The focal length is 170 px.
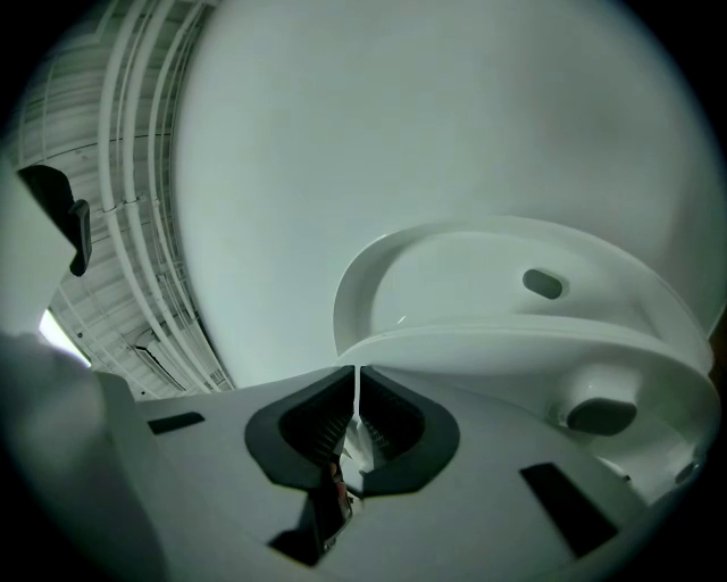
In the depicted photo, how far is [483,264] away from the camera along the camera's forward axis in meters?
0.118

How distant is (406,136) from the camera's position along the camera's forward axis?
4.83 inches

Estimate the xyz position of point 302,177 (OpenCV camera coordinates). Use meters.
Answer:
(-0.074, -0.146, 0.197)

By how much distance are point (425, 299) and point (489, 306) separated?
2.32 inches

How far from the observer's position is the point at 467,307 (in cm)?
14.1

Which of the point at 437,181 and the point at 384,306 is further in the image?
the point at 384,306

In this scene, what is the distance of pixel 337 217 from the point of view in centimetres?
19.0

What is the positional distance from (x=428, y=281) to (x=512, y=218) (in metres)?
0.086

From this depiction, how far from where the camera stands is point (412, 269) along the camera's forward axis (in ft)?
0.521

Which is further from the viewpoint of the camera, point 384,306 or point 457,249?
point 384,306

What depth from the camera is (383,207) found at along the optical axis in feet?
0.509

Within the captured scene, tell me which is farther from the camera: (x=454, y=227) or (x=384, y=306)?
(x=384, y=306)

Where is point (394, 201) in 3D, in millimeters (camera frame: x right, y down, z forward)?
(33, -80, 147)

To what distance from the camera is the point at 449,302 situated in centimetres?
14.7

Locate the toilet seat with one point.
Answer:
[511, 339]

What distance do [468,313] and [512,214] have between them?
91 millimetres

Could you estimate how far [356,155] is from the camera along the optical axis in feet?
0.501

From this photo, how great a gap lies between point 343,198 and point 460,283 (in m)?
0.148
